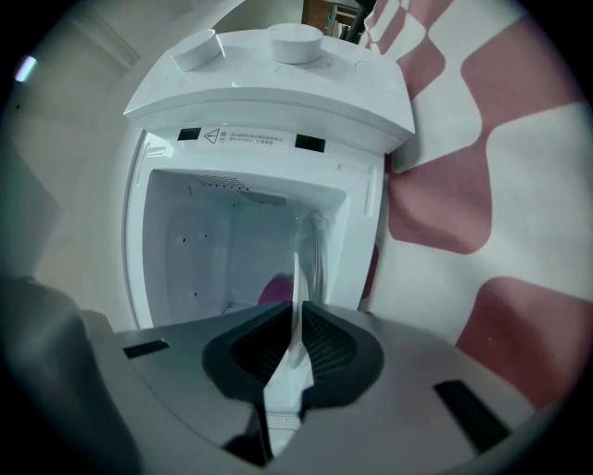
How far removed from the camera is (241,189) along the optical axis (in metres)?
0.164

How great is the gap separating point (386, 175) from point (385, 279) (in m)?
0.098

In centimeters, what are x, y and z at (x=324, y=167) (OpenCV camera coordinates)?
(2.0, -5.0, 9.7)

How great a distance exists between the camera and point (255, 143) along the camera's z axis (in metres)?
0.091

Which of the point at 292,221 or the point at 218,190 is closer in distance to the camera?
the point at 218,190

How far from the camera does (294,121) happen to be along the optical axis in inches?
3.22

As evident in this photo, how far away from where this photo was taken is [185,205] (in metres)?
0.155

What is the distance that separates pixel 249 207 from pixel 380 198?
304mm

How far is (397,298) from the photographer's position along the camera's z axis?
89 mm

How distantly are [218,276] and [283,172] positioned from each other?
30.7cm

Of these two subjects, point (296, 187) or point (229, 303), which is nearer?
point (296, 187)

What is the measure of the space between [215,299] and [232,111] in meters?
0.348

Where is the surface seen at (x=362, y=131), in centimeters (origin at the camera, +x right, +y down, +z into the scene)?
(4.6, -7.3, 8.0)

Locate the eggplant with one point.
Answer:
(273, 289)

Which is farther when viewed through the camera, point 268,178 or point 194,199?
point 194,199

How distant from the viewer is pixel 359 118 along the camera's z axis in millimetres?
70

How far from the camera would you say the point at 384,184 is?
0.386 feet

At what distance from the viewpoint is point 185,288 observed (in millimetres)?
187
